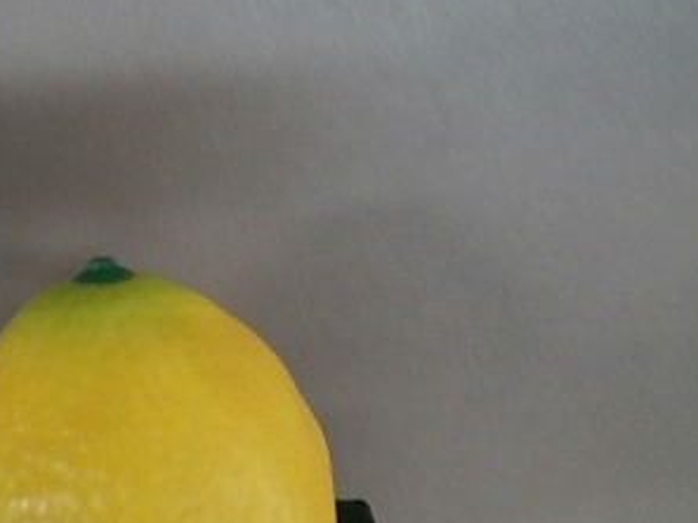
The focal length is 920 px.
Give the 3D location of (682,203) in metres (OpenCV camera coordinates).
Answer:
(0.067, -0.012, 0.197)

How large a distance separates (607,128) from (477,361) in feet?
0.178

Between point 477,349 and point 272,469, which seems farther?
point 477,349

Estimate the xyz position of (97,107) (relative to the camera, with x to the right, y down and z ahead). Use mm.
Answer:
(-50, -31, 175)

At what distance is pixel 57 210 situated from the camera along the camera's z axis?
0.178 m

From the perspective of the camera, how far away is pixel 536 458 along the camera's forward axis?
0.673ft

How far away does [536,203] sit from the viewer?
0.631 feet

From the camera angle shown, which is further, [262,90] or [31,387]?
[262,90]

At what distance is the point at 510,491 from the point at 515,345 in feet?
0.107

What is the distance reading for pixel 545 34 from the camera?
185 millimetres

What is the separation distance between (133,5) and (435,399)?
0.335 ft

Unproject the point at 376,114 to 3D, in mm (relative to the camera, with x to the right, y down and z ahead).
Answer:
(5, -29, 183)

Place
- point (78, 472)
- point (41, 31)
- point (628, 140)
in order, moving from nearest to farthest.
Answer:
point (78, 472), point (41, 31), point (628, 140)

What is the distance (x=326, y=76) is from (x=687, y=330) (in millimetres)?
93

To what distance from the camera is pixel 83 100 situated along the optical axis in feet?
0.571

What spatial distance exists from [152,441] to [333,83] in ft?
0.299

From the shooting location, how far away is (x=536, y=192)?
19.2cm

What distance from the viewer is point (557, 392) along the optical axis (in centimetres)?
20.2

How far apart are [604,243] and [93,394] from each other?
0.388 feet

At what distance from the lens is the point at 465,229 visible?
191mm

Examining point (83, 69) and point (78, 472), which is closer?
point (78, 472)

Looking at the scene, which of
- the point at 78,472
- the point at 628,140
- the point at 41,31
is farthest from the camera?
the point at 628,140

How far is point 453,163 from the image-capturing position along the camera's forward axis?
18.8cm
